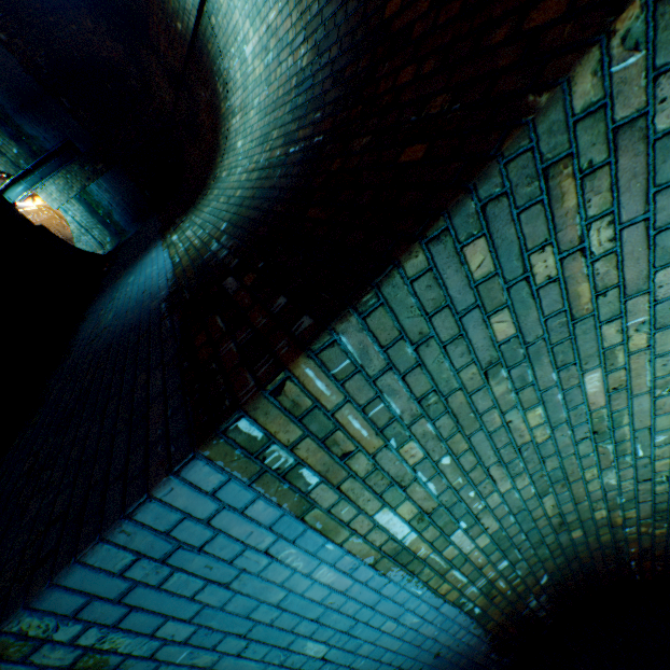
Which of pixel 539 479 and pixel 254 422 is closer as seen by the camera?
pixel 254 422

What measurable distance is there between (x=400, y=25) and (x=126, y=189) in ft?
47.3

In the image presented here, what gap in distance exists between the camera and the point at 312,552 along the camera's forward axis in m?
1.45

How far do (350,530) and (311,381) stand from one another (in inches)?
32.3

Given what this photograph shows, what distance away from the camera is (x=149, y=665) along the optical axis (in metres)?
1.29

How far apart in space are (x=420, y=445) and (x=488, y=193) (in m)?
0.99

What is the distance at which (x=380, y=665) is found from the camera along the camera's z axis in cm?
214

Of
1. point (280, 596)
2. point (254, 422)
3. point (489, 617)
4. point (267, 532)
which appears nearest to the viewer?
point (254, 422)

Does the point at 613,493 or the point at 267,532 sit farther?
the point at 613,493

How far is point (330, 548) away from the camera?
1.49 m

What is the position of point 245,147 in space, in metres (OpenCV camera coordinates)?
(-1.06, -2.21, 4.08)

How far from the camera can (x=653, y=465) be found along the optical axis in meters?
1.98

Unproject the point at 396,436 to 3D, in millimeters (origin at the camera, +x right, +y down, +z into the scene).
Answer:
(249, 409, 1377)

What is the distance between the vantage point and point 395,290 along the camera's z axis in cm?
108

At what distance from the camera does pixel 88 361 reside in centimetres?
262

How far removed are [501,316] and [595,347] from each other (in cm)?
50

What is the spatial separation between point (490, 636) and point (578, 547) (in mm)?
1056

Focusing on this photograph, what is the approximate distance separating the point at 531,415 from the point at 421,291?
3.13 feet

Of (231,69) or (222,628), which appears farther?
(231,69)

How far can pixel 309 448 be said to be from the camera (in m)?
1.22

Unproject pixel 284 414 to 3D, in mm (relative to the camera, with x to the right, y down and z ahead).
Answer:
(-163, 259, 1120)

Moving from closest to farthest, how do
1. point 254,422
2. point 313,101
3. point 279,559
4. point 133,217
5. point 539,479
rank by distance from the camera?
point 254,422
point 279,559
point 539,479
point 313,101
point 133,217

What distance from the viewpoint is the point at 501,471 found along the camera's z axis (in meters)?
1.77
